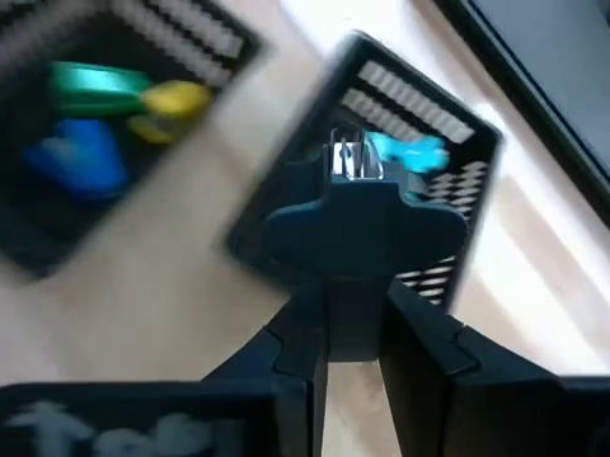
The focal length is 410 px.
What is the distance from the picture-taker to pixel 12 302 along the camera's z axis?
0.629 ft

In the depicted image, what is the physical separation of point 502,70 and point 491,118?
4.6cm

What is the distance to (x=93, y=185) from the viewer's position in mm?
200

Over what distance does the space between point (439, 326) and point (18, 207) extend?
0.207 m

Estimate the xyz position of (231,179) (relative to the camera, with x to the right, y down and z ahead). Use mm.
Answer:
(-42, -28, 242)

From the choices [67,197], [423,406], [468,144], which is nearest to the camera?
[423,406]

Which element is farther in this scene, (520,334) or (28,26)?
(520,334)

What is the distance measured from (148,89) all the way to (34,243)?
96 mm

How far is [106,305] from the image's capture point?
0.203 metres

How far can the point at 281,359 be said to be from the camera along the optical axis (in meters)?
0.064

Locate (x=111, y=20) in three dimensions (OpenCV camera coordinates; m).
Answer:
(-0.112, -0.120, 0.242)

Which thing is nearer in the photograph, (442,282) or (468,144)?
(442,282)

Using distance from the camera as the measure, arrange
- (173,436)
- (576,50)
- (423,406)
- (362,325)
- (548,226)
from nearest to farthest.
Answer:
(173,436)
(423,406)
(362,325)
(548,226)
(576,50)

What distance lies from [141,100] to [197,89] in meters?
0.030

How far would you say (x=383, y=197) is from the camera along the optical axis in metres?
0.077

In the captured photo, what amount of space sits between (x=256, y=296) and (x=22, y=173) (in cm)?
13.0

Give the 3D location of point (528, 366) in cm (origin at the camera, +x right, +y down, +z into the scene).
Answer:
(3.4, 2.1, 6.1)

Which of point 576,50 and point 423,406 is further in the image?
point 576,50

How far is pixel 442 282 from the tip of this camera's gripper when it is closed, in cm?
11.8

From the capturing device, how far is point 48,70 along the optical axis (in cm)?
22.4

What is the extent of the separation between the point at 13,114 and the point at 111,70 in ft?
0.175

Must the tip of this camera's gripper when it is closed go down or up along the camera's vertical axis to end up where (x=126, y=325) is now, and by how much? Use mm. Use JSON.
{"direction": "down", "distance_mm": 29}

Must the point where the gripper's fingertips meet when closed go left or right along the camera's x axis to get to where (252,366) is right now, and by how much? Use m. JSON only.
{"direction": "left", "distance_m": 0.022}

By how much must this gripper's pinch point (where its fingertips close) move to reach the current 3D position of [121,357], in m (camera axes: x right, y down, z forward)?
(-0.101, 0.043, 0.090)

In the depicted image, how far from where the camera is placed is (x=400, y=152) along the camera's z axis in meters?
0.242

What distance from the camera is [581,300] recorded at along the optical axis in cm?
29.9

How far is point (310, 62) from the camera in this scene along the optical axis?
28.6 centimetres
